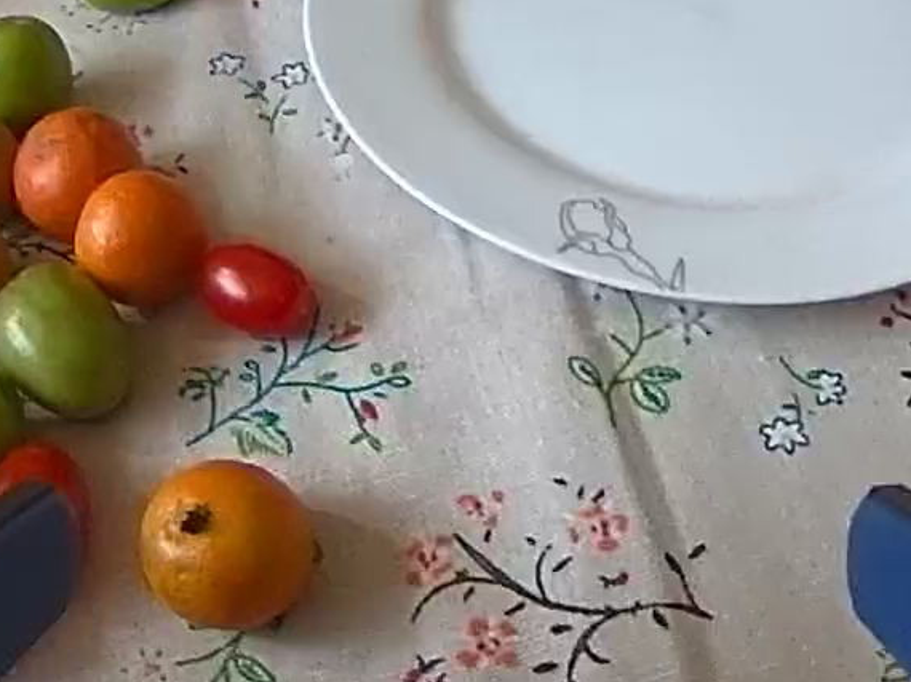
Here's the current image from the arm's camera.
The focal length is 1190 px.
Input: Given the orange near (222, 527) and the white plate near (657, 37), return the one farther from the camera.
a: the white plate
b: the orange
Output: a: the white plate
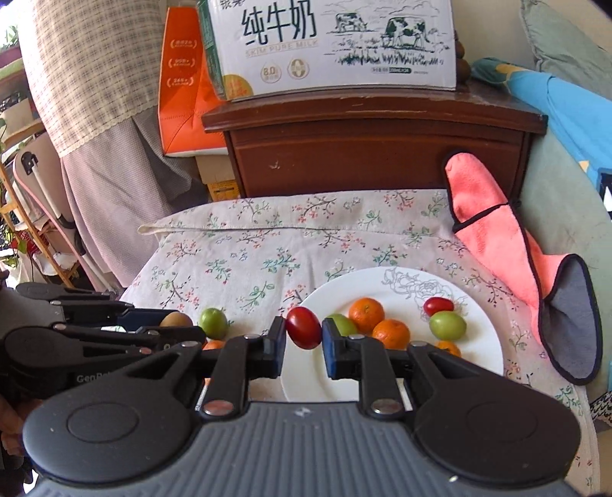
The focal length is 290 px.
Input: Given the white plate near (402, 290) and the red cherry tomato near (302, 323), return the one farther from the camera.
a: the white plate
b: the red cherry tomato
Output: a: the white plate
